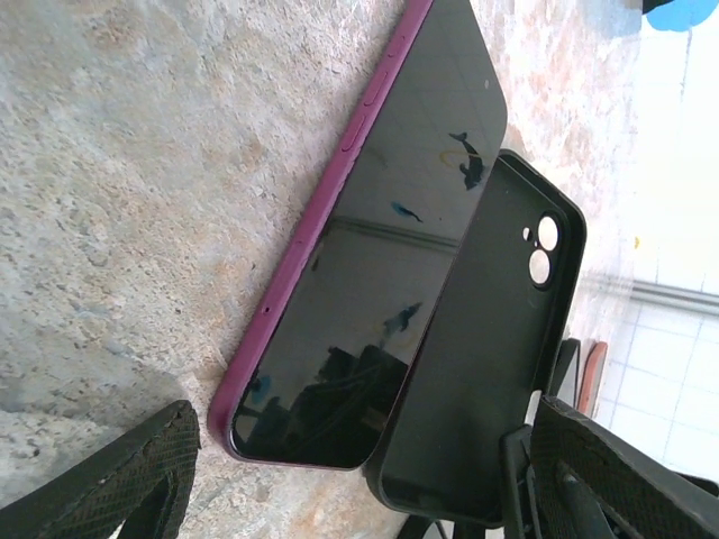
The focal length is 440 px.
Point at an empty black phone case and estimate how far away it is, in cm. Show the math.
Location: (483, 359)
Opposite edges: (427, 516), (540, 176)
Size in the image = sqrt((540 - 427)^2 + (516 - 176)^2) = 358 px
True size ≈ 15.4 cm
Depth = focal length * true size / size in the image = 440 * 15.4 / 358 = 18.9 cm
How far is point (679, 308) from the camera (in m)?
0.835
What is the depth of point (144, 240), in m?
0.082
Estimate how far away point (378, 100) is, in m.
0.114
